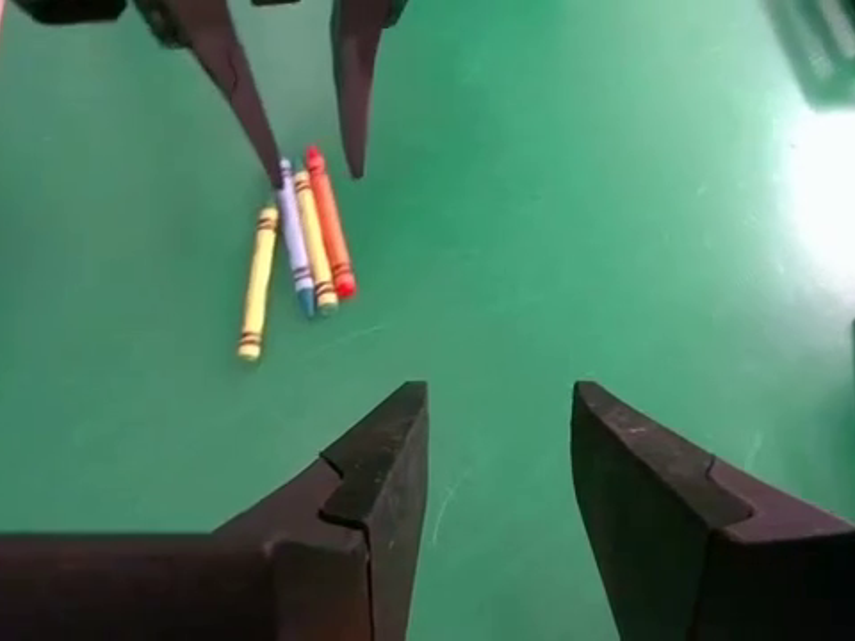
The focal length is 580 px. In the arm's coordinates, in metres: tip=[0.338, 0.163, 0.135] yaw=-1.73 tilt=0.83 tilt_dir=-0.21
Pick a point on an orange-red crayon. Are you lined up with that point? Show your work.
Orange-red crayon: at (319, 178)
Where the gripper would land if it went straight down: (460, 520)
Error right in the image ≈ -0.071 m
Error up in the image ≈ 0.163 m
Image right, in the arm's axes = (cos(yaw), sin(yaw)) = (cos(-1.73), sin(-1.73)) = (-0.159, -0.987)
Image up, in the arm's axes = (-sin(yaw), cos(yaw)) = (0.987, -0.159)
Move = error right × image right + error up × image up = -0.071 × (-0.159, -0.987) + 0.163 × (0.987, -0.159) = (0.172, 0.044) m
New position = tip + move = (0.338, 0.163) + (0.172, 0.044) = (0.510, 0.207) m
Length of the move = √(0.172² + 0.044²) = 0.178 m
Lined up (within 0.02 m)? 0.178 ≥ 0.02, so no
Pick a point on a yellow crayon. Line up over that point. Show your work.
Yellow crayon: at (268, 221)
Where the gripper would land if it went straight down: (460, 520)
Error right in the image ≈ -0.093 m
Error up in the image ≈ 0.135 m
Image right, in the arm's axes = (cos(yaw), sin(yaw)) = (cos(-1.73), sin(-1.73)) = (-0.159, -0.987)
Image up, in the arm's axes = (-sin(yaw), cos(yaw)) = (0.987, -0.159)
Move = error right × image right + error up × image up = -0.093 × (-0.159, -0.987) + 0.135 × (0.987, -0.159) = (0.148, 0.070) m
New position = tip + move = (0.338, 0.163) + (0.148, 0.070) = (0.486, 0.233) m
Length of the move = √(0.148² + 0.070²) = 0.164 m
Lined up before moving (within 0.02 m)? 0.164 ≥ 0.02, so no
